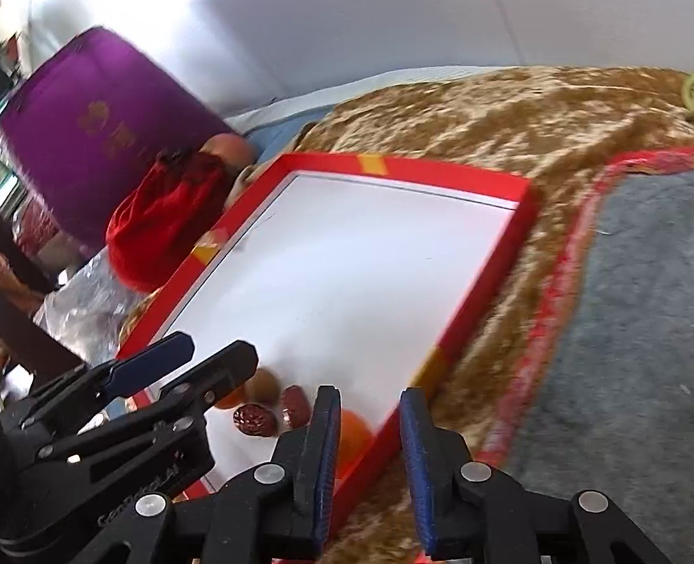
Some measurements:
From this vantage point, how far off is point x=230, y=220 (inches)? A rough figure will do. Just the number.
14
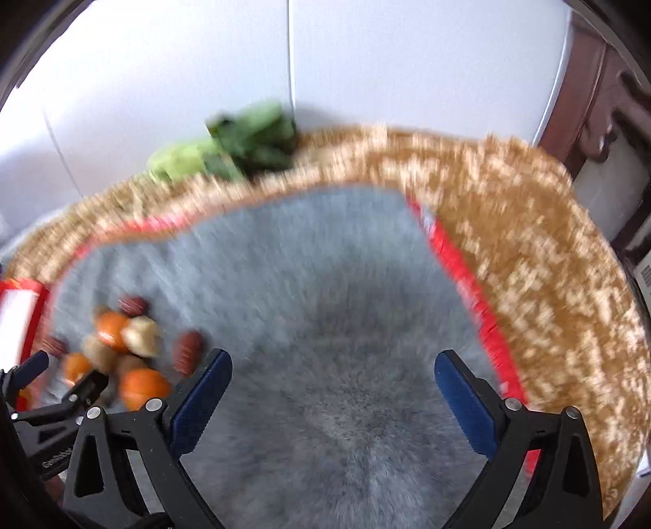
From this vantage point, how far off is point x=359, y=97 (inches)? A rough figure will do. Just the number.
10
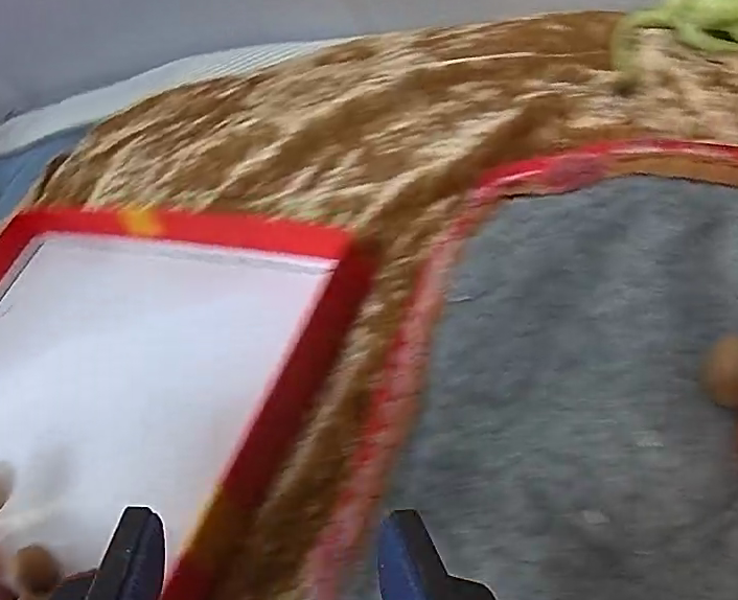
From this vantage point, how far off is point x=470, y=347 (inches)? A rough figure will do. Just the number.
9
